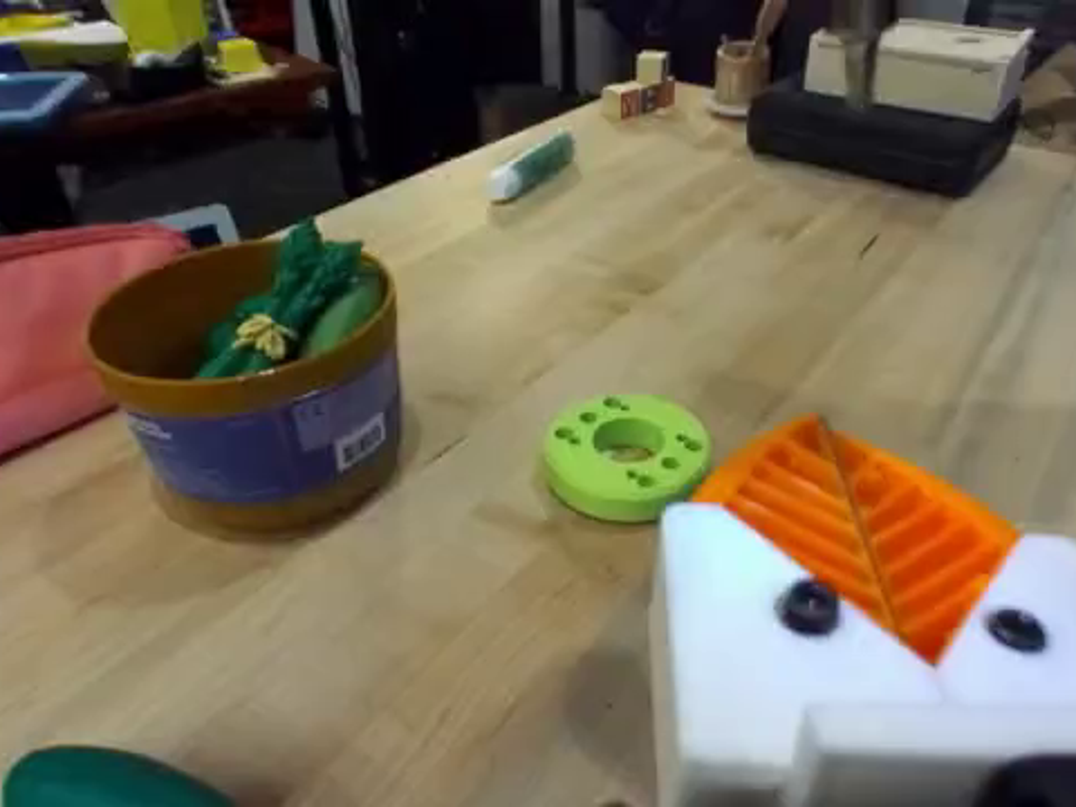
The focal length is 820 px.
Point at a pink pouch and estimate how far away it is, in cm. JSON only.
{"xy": [3, 337], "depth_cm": 44.2}
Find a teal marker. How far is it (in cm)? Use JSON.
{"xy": [530, 164], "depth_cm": 75.6}
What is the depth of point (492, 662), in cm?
34.2
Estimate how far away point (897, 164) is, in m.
0.765
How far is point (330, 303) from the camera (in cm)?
37.8
